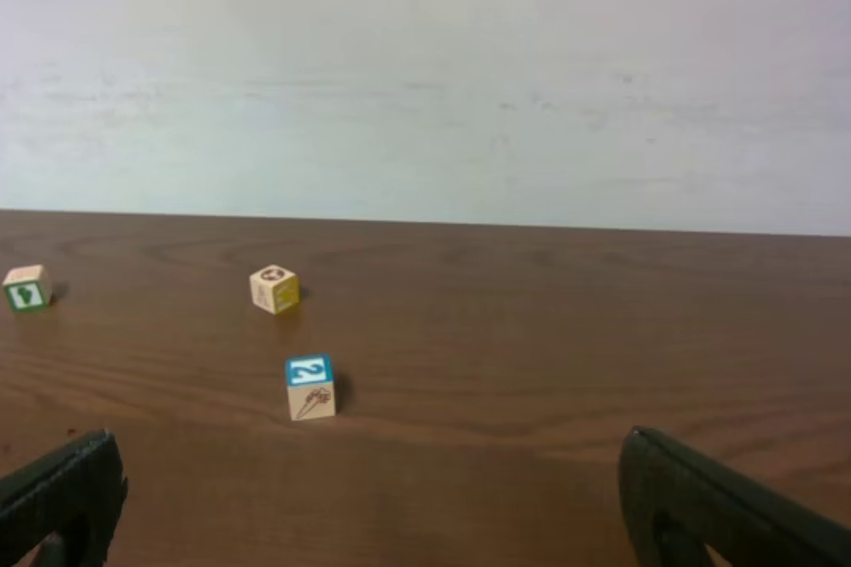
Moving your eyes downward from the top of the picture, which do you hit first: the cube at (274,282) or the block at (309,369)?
the cube

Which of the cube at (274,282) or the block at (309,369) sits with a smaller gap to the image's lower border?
the block

